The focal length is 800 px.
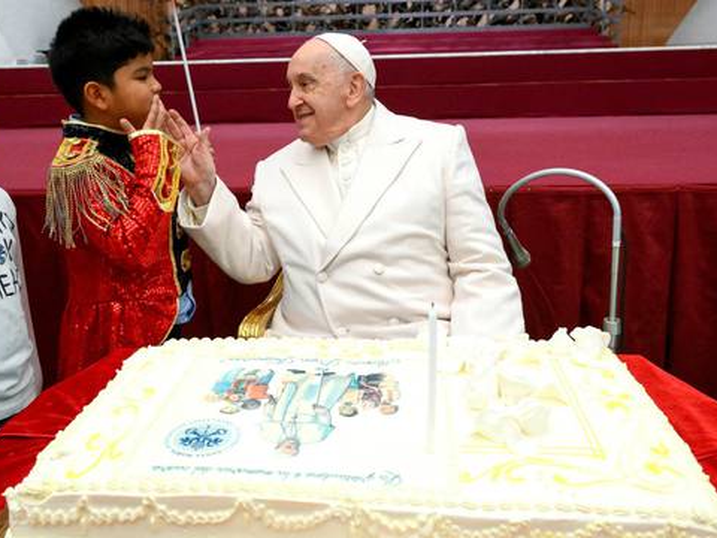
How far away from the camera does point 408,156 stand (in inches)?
73.5

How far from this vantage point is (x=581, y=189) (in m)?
2.26

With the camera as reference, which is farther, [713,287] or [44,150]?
[44,150]

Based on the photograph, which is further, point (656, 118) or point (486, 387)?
point (656, 118)

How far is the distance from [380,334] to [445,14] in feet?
15.0

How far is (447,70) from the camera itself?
3400 mm

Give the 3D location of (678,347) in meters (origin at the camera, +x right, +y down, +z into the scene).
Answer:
(0.95, 0.23, 2.44)

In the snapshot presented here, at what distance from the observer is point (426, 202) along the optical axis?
1836 millimetres

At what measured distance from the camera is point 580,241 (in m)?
2.33

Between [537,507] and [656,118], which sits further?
[656,118]

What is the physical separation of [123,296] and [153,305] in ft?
0.25

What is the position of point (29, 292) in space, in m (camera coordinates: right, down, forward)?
(-1.00, 0.07, 2.39)

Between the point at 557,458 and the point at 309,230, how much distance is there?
98cm

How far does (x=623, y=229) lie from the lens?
228 centimetres

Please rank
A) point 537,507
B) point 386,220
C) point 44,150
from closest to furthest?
1. point 537,507
2. point 386,220
3. point 44,150

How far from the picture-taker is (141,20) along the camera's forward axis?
185 cm

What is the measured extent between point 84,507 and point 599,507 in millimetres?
588

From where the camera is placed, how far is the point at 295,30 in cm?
637

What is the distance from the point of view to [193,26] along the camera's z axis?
20.3ft

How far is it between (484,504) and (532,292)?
157cm

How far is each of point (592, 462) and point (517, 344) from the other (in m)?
0.41

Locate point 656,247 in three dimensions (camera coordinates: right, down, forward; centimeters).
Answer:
(84, -6, 231)

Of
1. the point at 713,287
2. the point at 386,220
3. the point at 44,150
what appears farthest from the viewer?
the point at 44,150
